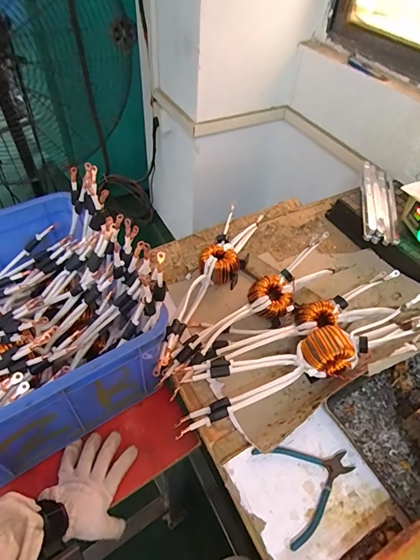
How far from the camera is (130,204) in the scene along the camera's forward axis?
2111 millimetres

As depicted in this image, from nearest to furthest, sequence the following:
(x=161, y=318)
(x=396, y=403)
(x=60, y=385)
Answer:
(x=60, y=385) < (x=161, y=318) < (x=396, y=403)

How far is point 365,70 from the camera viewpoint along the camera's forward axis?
106.4 centimetres

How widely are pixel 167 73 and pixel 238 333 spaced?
1166 millimetres

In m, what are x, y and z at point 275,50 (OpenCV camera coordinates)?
(0.229, -0.801, 1.247)

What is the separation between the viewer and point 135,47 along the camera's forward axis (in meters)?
1.563

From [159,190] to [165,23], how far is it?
2.592ft

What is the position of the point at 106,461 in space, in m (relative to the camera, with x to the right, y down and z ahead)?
(-0.169, 0.298, 0.586)

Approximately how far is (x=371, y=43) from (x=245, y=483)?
48.71 inches

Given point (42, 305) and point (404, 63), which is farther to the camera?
point (404, 63)

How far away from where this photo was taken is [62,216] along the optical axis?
2.530ft

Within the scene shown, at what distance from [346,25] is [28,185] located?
115.6 centimetres

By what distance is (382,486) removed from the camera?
52.8 cm

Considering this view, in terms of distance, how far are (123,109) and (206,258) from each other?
1.277m

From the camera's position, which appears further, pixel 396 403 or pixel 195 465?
pixel 195 465

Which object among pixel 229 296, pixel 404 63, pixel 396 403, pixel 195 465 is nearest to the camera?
pixel 396 403

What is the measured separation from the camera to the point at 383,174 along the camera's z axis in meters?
1.007

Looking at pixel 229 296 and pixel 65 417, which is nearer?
pixel 65 417

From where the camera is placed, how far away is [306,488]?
52.1 centimetres

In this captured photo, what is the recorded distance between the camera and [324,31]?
3.917 ft

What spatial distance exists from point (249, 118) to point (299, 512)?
3.935ft

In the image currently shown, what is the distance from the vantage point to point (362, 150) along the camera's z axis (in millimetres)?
1166

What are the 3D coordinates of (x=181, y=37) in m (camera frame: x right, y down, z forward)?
(-0.099, -0.853, 1.255)
